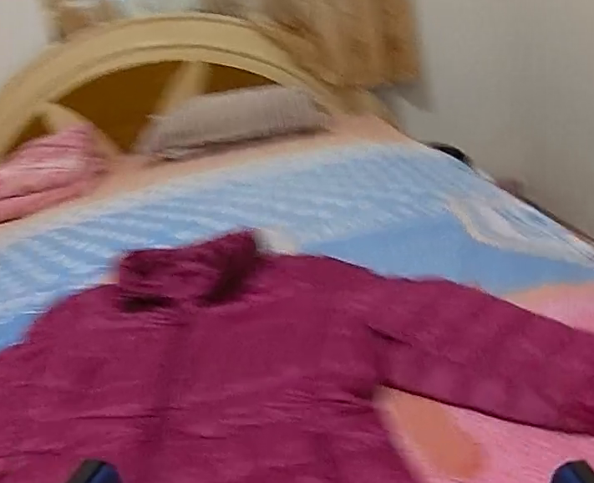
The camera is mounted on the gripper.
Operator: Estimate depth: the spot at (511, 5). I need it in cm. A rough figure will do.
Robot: Around 172 cm.
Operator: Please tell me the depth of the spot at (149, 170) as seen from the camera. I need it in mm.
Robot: 1561 mm.
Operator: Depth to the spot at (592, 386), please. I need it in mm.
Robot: That's 319 mm.
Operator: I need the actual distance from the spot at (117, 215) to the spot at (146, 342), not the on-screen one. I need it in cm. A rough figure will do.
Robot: They're about 69 cm apart.
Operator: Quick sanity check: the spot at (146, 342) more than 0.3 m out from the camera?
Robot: Yep
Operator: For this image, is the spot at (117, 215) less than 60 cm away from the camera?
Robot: Nope
